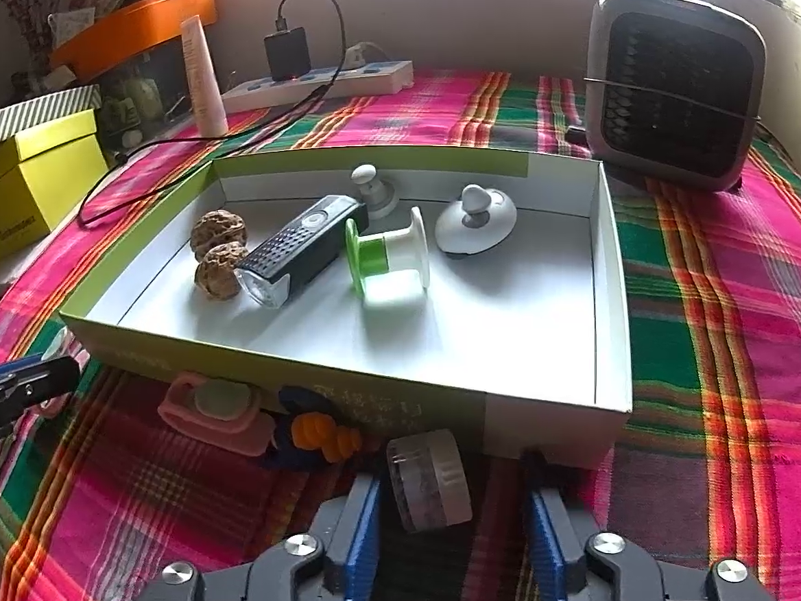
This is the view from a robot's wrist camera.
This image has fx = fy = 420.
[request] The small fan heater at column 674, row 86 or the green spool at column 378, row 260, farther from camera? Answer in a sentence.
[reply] Comparing the small fan heater at column 674, row 86 with the green spool at column 378, row 260, the object at greater depth is the small fan heater.
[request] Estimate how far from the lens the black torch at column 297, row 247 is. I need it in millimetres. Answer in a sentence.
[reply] Measured from the camera, the black torch at column 297, row 247 is 168 millimetres away.
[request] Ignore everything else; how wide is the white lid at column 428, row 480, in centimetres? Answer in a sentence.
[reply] Edge to edge, the white lid at column 428, row 480 spans 1.9 centimetres.
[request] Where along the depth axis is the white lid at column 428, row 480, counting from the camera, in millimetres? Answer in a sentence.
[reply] Relative to the camera, the white lid at column 428, row 480 sits at a depth of 105 millimetres.
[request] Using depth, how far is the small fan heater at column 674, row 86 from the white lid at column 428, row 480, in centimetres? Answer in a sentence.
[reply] The real-world distance between the small fan heater at column 674, row 86 and the white lid at column 428, row 480 is approximately 25.8 centimetres.
